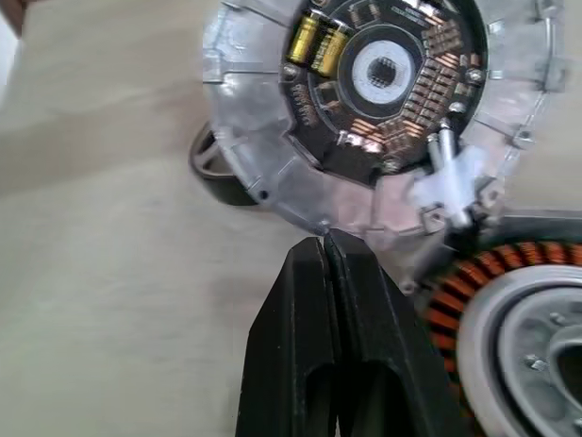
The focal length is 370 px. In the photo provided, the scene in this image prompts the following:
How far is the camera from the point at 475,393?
0.089 m

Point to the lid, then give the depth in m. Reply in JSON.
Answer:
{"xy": [370, 108], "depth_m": 0.114}

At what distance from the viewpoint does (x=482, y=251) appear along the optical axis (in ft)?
0.361

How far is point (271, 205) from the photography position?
108 mm

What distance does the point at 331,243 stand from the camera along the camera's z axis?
0.276ft

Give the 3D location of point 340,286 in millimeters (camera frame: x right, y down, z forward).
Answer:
(9, 13, 69)

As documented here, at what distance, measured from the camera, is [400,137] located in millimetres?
114

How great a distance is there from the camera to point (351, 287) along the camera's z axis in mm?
68

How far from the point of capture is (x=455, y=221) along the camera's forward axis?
4.32 inches

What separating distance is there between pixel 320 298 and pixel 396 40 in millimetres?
86

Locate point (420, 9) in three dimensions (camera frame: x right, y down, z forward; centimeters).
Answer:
(3.8, -6.1, 10.8)

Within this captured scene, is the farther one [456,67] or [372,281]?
[456,67]

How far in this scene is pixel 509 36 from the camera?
0.342 feet

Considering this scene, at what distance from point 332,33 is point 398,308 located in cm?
8.1

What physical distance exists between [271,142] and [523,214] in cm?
7.8

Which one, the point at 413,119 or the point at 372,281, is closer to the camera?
the point at 372,281

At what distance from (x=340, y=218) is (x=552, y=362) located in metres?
0.063
